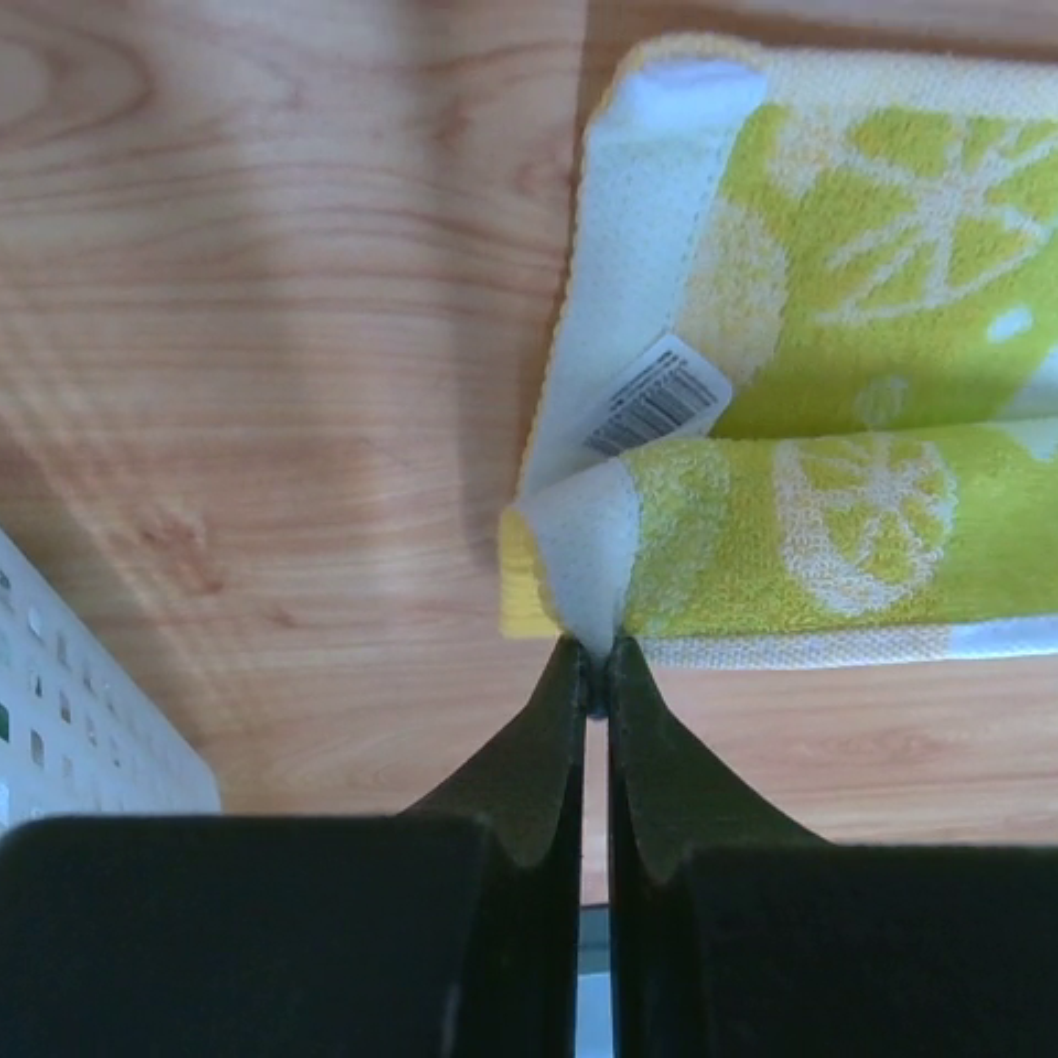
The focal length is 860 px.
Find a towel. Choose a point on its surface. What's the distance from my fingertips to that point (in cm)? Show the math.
Where the fingertips would meet: pixel (599, 653), depth: about 14.9 cm
Towel: pixel (922, 369), depth: about 15.9 cm
Ahead = object depth - fingertip depth = 15.9 - 14.9 = 1.0 cm
Right of the fingertips: about 6.0 cm
Down from the fingertips: about -5.1 cm
Straight-line distance = sqrt(ahead^2 + right^2 + down^2) = sqrt(1.0^2 + 6.0^2 + (-5.1)^2) = 7.9 cm
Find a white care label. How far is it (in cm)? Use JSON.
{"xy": [671, 395], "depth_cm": 15.7}
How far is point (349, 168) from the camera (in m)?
0.120
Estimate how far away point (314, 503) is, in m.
0.174
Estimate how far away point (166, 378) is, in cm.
14.5
